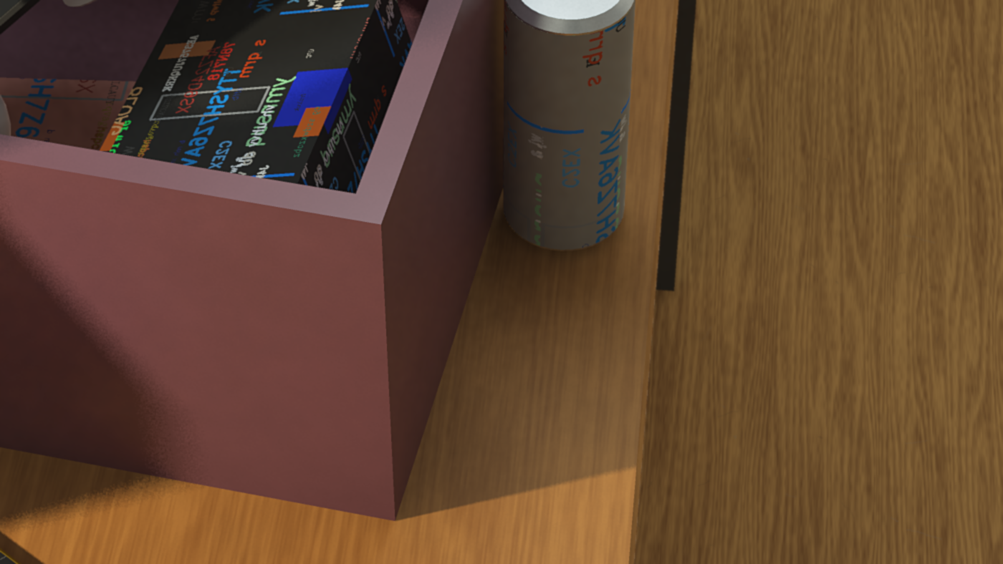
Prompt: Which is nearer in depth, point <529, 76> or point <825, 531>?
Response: Point <529, 76>

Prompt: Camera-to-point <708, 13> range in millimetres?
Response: Approx. 2331 millimetres

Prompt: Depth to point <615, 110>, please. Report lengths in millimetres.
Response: Approx. 1063 millimetres

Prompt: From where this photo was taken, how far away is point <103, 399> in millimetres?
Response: Approx. 1004 millimetres

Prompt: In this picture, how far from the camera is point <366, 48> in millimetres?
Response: Approx. 1045 millimetres

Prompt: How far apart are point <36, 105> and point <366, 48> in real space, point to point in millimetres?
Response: Approx. 187 millimetres

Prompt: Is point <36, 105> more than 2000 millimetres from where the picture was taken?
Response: Nope

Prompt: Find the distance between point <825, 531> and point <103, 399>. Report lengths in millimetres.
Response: Approx. 1024 millimetres

